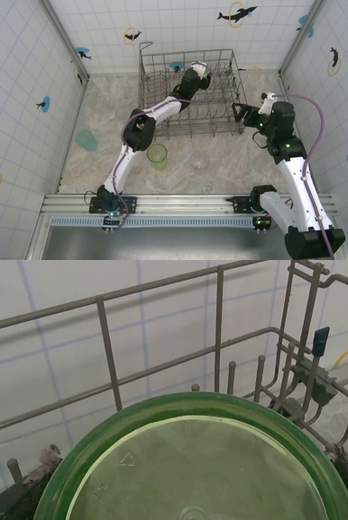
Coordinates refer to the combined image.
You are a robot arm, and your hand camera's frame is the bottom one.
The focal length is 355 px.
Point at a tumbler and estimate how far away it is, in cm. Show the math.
Location: (194, 498)
Edge pixels: (50, 481), (342, 481)
Size in the image = 342 − 50 = 292 px
Actual size ≈ 7.0 cm
Distance from the camera = focal length × actual size ÷ size in the image = 355 × 7.0 ÷ 292 = 8.5 cm
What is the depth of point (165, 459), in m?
0.09
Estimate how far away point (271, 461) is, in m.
0.09
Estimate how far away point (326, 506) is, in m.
0.08
